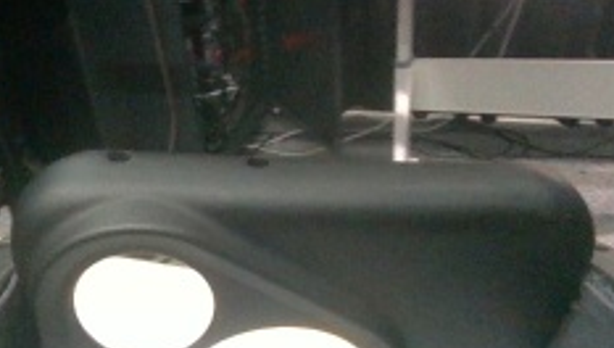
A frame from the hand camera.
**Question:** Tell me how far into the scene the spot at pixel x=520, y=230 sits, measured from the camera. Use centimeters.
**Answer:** That's 7.9cm.

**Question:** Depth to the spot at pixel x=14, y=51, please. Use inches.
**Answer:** I'd say 57.1in.

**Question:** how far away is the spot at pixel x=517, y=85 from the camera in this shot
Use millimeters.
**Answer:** I'd say 1642mm.

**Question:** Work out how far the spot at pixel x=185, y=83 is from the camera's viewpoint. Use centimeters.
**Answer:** Its depth is about 156.3cm.

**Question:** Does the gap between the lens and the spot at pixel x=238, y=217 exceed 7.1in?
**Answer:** No

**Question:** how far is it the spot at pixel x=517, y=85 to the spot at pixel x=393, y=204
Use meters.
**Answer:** Best guess: 1.674m.

